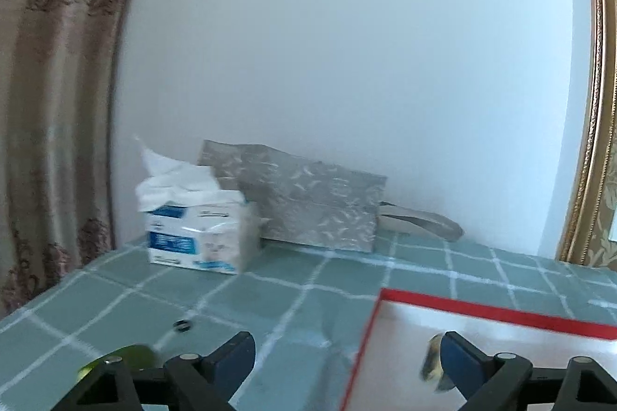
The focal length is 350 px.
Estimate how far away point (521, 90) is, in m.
0.666
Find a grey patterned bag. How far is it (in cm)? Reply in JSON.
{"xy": [311, 202], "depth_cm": 51.2}
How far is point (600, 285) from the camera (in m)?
0.527
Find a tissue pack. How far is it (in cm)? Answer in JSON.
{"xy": [205, 236], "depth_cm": 39.2}
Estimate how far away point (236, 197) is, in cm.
41.1
